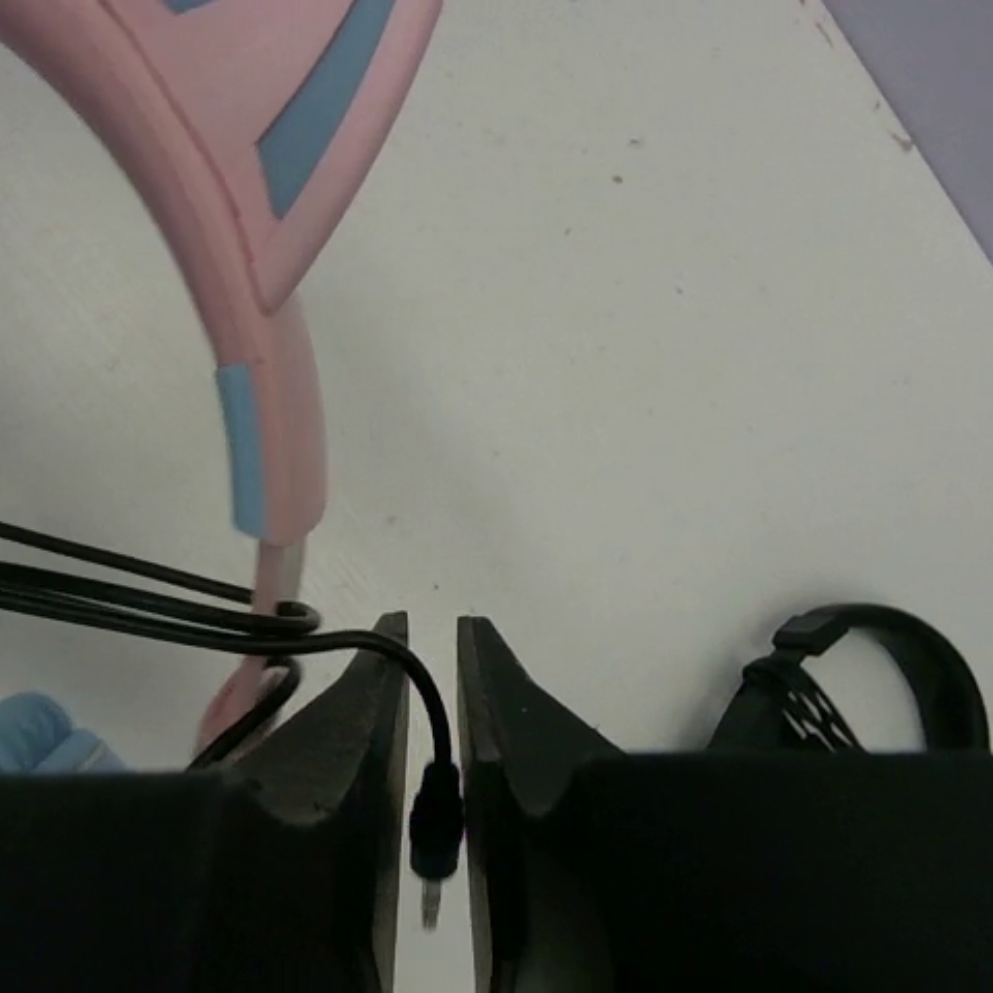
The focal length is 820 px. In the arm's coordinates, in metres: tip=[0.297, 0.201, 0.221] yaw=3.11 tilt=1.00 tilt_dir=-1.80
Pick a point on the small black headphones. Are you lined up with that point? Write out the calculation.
Small black headphones: at (778, 708)
Spot straight below the gripper: (283, 618)
Error right in the picture ≈ 0.238 m
Error up in the picture ≈ -0.048 m
Picture right, in the arm's axes = (cos(yaw), sin(yaw)) = (cos(3.11), sin(3.11)) = (-1.000, 0.032)
Picture up, in the arm's axes = (-sin(yaw), cos(yaw)) = (-0.032, -1.000)
Move = error right * picture right + error up * picture up = 0.238 * (-1.000, 0.032) + (-0.048) * (-0.032, -1.000) = (-0.236, 0.056) m
New position = tip + move = (0.297, 0.201) + (-0.236, 0.056) = (0.061, 0.257) m
Distance to move = sqrt((-0.236)^2 + 0.056^2) = 0.243 m
Lined up (within 0.02 m)? 0.243 >= 0.02, so no
